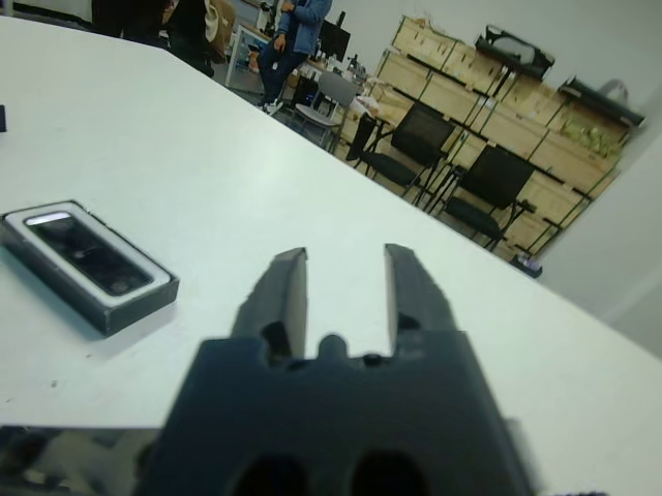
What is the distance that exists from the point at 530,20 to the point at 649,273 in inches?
114.07

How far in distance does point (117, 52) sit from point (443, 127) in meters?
3.175

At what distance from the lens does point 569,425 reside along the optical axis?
0.309 meters

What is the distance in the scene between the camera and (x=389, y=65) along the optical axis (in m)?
3.940

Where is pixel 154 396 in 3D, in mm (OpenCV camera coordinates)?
(-102, 71, 166)

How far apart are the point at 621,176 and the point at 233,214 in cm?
391.6

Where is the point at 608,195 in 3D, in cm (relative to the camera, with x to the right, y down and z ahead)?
(263.6, -68.5, 298.8)

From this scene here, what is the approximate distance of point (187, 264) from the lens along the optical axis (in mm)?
253

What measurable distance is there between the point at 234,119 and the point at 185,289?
1.607 ft

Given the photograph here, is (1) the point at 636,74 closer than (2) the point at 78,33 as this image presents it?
No

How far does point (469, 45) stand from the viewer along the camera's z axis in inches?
139.83

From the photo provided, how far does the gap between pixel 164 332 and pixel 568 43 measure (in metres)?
4.596

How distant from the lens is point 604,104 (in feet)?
10.140

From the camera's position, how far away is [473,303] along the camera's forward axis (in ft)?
1.410

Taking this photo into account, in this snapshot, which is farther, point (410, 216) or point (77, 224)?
point (410, 216)

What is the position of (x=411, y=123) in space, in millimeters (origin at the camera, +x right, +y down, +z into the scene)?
(752, -1530, 3309)

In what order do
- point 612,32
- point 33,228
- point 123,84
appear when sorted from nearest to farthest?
point 33,228, point 123,84, point 612,32

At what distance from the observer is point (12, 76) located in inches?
14.36

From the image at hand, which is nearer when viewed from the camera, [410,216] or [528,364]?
[528,364]

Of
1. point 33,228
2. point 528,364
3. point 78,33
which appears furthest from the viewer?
point 78,33

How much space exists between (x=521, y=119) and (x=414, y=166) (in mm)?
1343

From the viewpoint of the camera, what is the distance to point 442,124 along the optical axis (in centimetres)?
321.4

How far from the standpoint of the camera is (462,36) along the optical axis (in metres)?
3.557
